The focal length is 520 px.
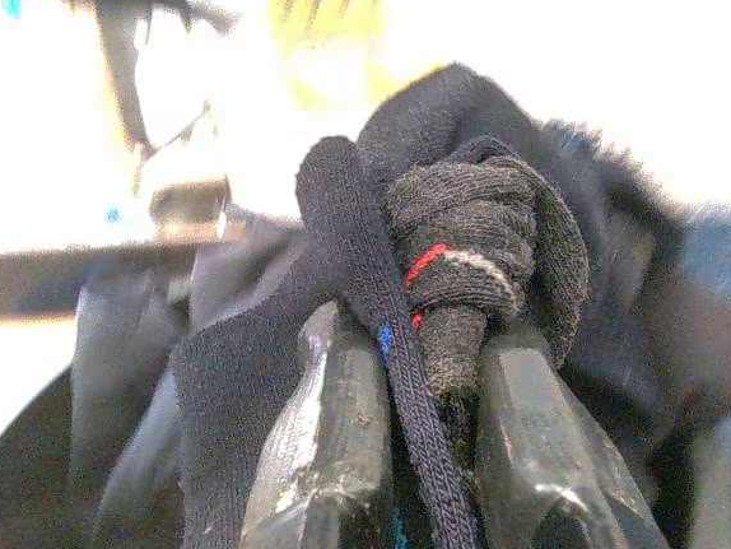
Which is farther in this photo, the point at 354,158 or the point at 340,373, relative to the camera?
the point at 354,158

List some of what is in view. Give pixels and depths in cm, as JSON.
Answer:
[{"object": "dark knitted sock", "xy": [470, 255], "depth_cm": 8.2}]

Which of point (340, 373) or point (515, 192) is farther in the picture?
point (515, 192)

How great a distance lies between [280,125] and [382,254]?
0.212 metres

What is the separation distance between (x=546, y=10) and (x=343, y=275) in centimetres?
17.6

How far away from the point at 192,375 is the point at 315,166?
5.5cm

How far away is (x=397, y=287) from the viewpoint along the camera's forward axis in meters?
0.081

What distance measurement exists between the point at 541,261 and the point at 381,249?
3.3 centimetres

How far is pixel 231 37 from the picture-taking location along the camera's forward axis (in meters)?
0.248

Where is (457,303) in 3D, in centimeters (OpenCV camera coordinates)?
(1.4, 0.4, 7.9)

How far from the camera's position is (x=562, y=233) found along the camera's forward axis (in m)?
0.096

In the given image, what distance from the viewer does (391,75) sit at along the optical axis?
240 mm

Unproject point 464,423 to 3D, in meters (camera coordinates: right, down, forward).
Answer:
(0.014, 0.021, 0.073)

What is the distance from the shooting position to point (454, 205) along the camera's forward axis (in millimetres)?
89

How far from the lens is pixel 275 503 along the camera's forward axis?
58 millimetres

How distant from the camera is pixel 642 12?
199 mm

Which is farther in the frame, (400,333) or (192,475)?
(192,475)

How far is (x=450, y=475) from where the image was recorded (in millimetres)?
68
